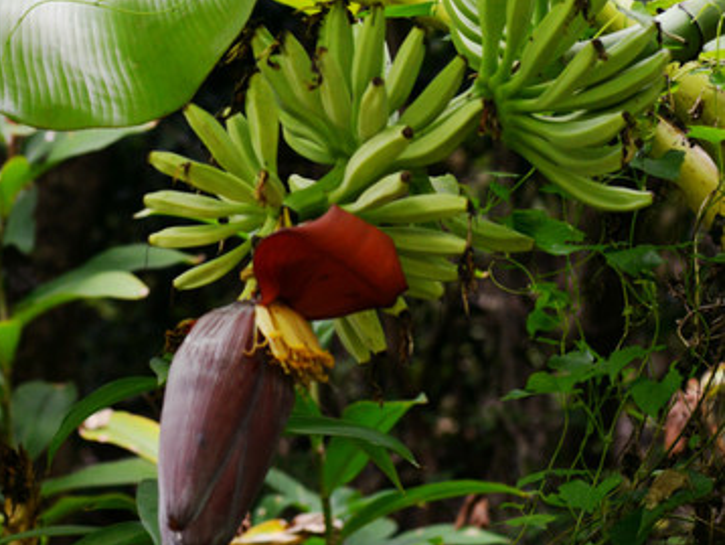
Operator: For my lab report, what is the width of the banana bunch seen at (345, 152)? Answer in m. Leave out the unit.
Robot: 0.28
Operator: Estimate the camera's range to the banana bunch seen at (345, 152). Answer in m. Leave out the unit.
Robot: 1.56
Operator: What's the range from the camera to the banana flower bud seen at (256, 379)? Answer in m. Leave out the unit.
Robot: 1.37
